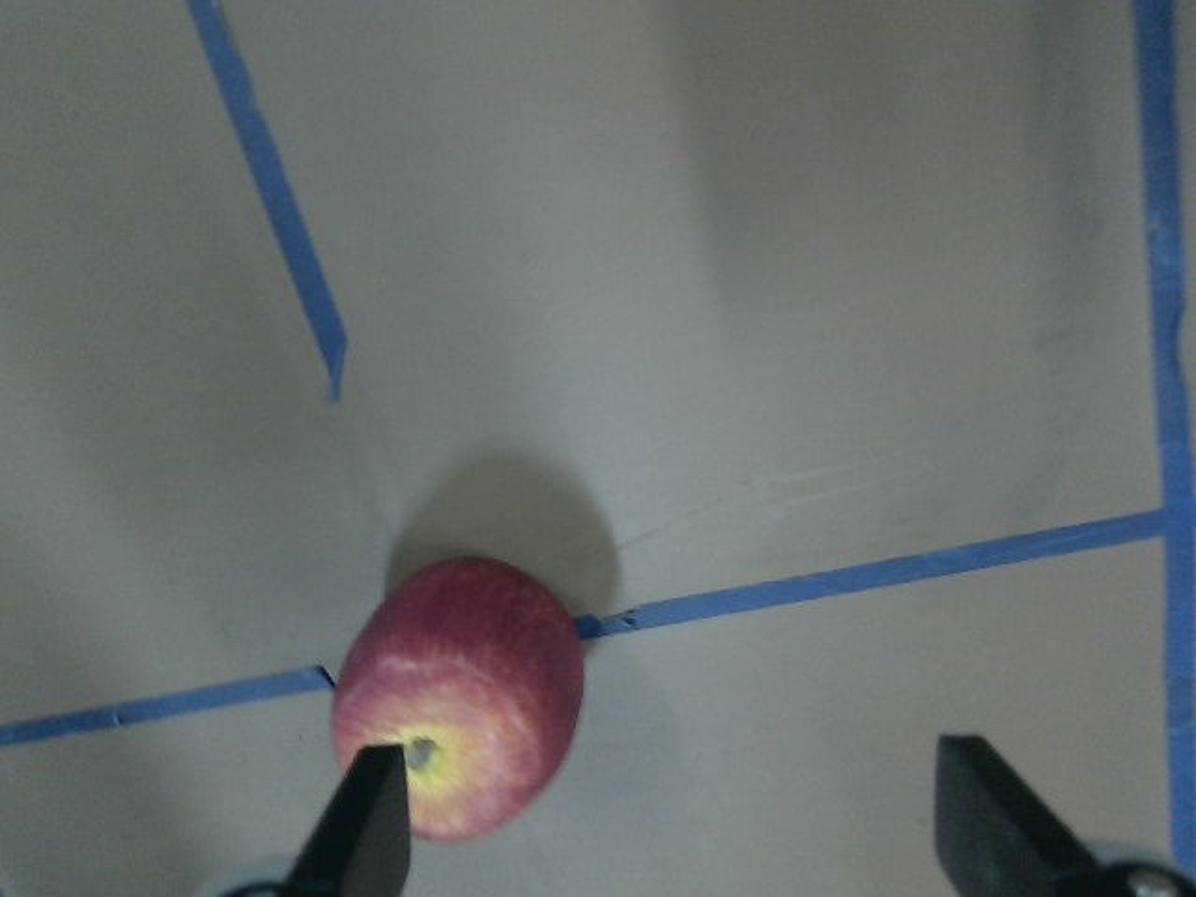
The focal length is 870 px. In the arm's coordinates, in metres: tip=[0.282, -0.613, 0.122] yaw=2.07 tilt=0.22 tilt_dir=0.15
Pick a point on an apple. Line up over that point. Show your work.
Apple: pixel (462, 671)
Where the gripper would land: (668, 502)
Error right in the image ≈ -0.057 m
Error up in the image ≈ -0.028 m
Image right, in the arm's axes = (cos(yaw), sin(yaw)) = (cos(2.07), sin(2.07)) = (-0.479, 0.878)
Image up, in the arm's axes = (-sin(yaw), cos(yaw)) = (-0.878, -0.479)
Move = error right × image right + error up × image up = -0.057 × (-0.479, 0.878) + (-0.028) × (-0.878, -0.479) = (0.052, -0.037) m
New position = tip + move = (0.282, -0.613) + (0.052, -0.037) = (0.334, -0.650) m
Length of the move = √(0.052² + (-0.037)²) = 0.064 m
Lined up to begin with (within 0.02 m)? 0.064 ≥ 0.02, so no
